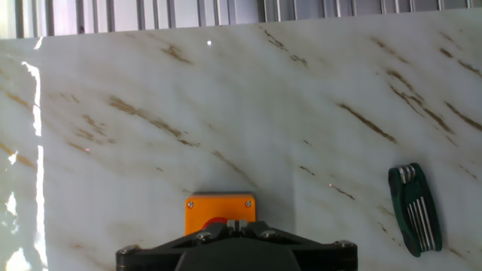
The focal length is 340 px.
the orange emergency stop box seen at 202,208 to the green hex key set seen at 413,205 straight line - 25 centimetres
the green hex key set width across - 5 centimetres
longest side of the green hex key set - 10 centimetres
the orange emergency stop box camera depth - 36 centimetres
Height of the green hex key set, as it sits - 2 centimetres
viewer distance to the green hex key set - 41 centimetres
